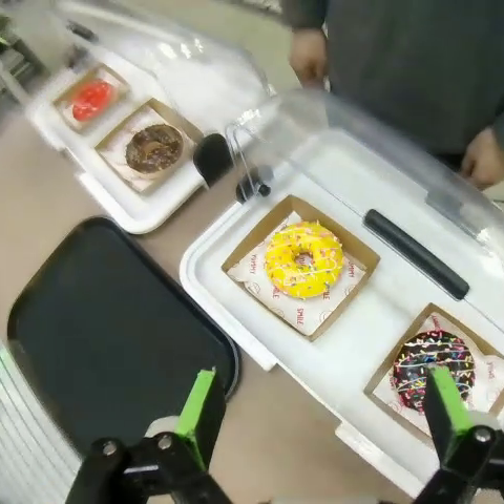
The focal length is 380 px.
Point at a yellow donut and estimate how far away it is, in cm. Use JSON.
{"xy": [300, 280], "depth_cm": 42.0}
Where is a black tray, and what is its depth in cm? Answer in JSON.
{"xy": [111, 341], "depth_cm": 44.6}
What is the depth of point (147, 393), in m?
0.422
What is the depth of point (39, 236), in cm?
50.6
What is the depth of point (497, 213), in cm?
29.8
